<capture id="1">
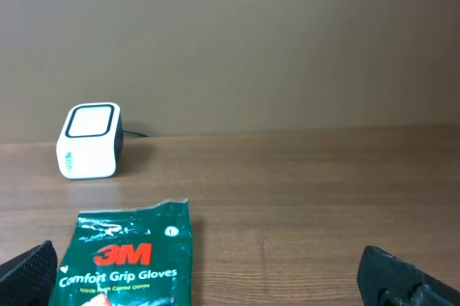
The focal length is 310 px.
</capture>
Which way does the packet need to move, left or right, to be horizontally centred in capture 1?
Right.
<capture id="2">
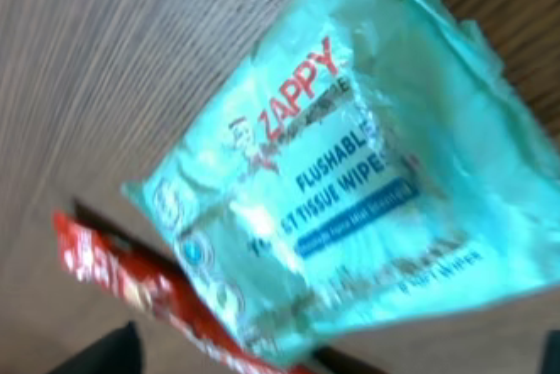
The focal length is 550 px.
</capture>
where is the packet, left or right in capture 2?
Right.
